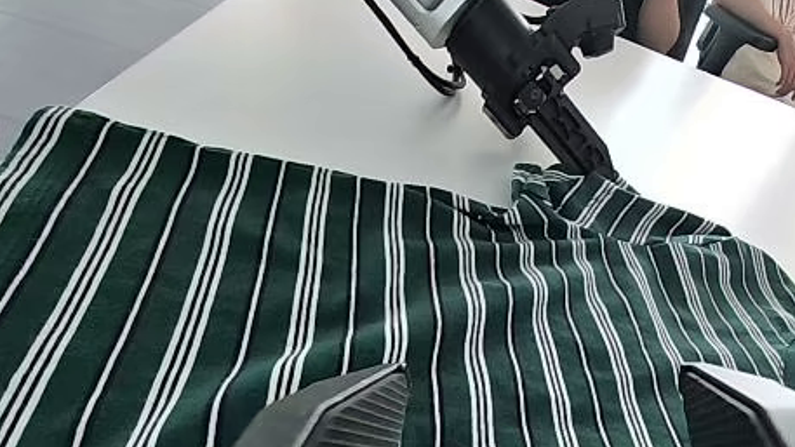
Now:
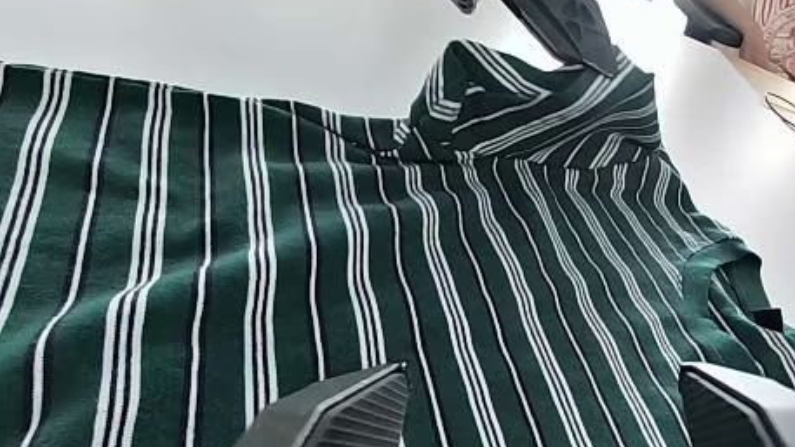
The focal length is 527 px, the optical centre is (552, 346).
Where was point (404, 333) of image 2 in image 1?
[511, 407]
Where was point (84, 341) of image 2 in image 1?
[250, 403]
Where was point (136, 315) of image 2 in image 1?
[293, 381]
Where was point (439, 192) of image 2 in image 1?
[549, 268]
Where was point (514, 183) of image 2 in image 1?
[618, 262]
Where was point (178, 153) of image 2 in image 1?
[332, 230]
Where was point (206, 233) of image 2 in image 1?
[351, 305]
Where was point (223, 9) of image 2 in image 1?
[374, 96]
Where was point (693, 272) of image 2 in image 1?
out of view
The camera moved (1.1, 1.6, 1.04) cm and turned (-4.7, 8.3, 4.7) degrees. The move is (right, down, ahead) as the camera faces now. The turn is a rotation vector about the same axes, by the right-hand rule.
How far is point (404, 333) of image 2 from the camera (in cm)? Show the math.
Match in image 1: (511, 407)
Lens distortion: small
Corrected for the turn = (511, 407) rotated by (4.7, -8.3, -4.7) degrees = (437, 371)
Shift in y = 371 - 333 = 38 px
Pixels from centre = 371 - 346 = 25 px
Depth = (focal length × move down - pixels from centre × move ahead) / shift = (527 × 1.6 - 25 × 1.04) / 38 = (843.2 - 26) / 38 = 817.2 / 38 = 21.5 cm
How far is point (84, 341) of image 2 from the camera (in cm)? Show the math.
Match in image 1: (250, 403)
Lens distortion: small
Corrected for the turn = (250, 403) rotated by (4.7, -8.3, -4.7) degrees = (146, 393)
Shift in x = 146 - 84 = 62 px
Pixels from centre = 146 - 552 = -406 px
Depth = (focal length × move right - pixels from centre × move ahead) / shift = (527 × 1.1 - (-406) × 1.04) / 62 = (579.7 - (-422.24)) / 62 = 1001.94 / 62 = 16.2 cm
